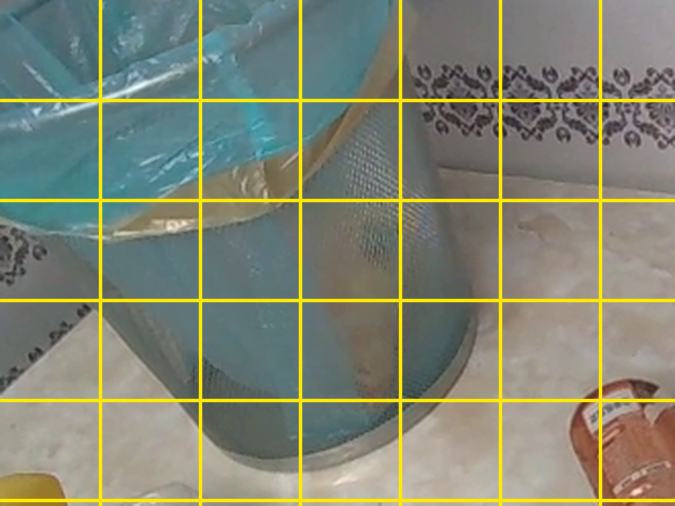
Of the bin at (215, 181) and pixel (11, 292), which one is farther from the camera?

Pixel (11, 292).

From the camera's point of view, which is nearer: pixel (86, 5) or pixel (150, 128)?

Pixel (150, 128).

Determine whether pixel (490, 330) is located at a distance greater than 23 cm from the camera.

Yes.

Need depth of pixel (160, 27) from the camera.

54.8 cm.

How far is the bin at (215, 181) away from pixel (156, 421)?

30.1 cm.

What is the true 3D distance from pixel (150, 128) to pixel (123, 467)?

32.2 cm.

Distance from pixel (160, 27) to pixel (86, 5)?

4.6 cm.

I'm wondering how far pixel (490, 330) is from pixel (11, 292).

46.6 cm.

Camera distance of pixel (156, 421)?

62.0 cm.

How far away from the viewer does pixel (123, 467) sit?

59.5 cm.

